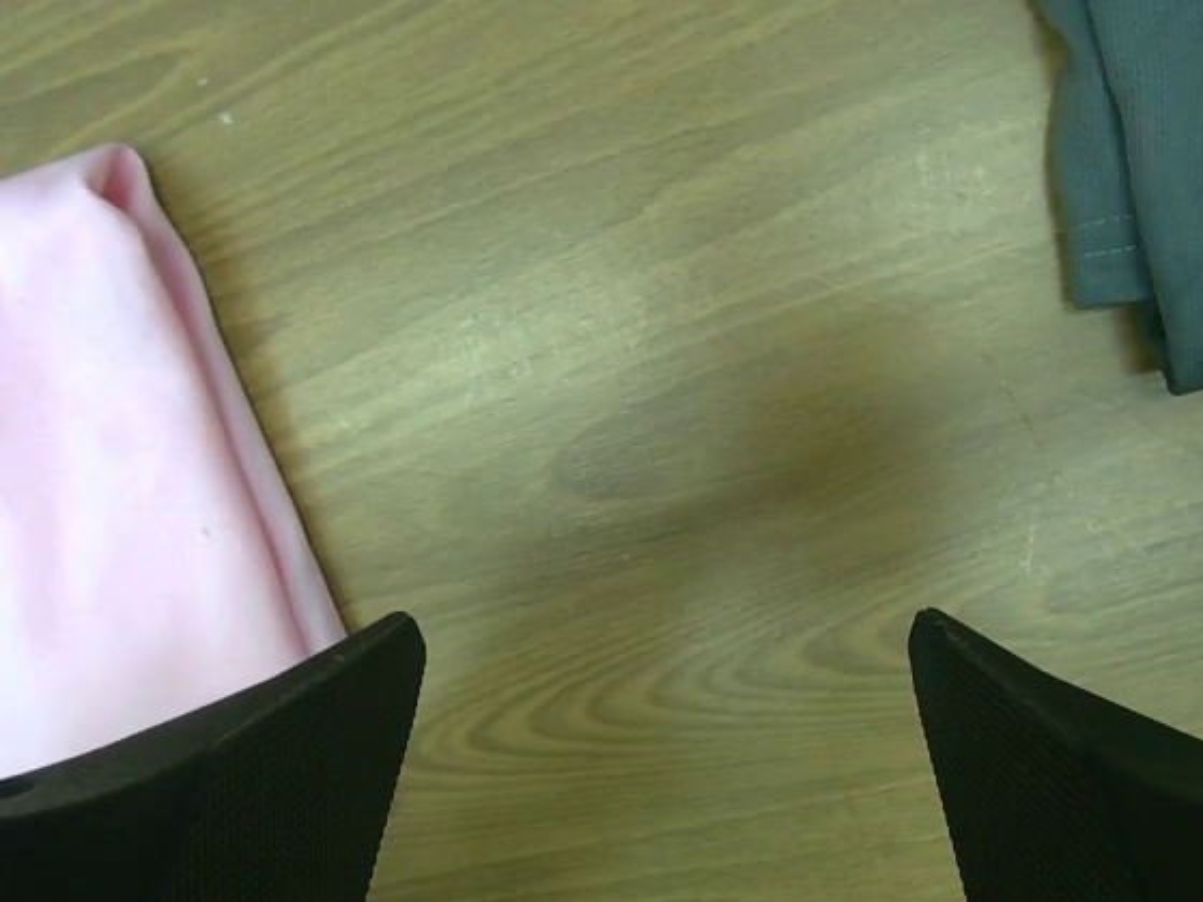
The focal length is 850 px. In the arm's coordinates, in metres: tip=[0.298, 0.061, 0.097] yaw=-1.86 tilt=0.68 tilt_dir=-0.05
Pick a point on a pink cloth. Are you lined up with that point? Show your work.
Pink cloth: pixel (160, 575)
Spot straight below the gripper: (729, 529)
Gap right in the picture ≈ -0.161 m
Gap up in the picture ≈ -0.013 m
Picture right, in the arm's axes = (cos(yaw), sin(yaw)) = (cos(-1.86), sin(-1.86)) = (-0.285, -0.958)
Picture up, in the arm's axes = (-sin(yaw), cos(yaw)) = (0.958, -0.285)
Move = gap right × picture right + gap up × picture up = -0.161 × (-0.285, -0.958) + (-0.013) × (0.958, -0.285) = (0.033, 0.158) m
Target = tip + move = (0.298, 0.061) + (0.033, 0.158) = (0.331, 0.219) m
Distance to move = √(0.033² + 0.158²) = 0.161 m
Lined up (within 0.02 m)? 0.161 ≥ 0.02, so no
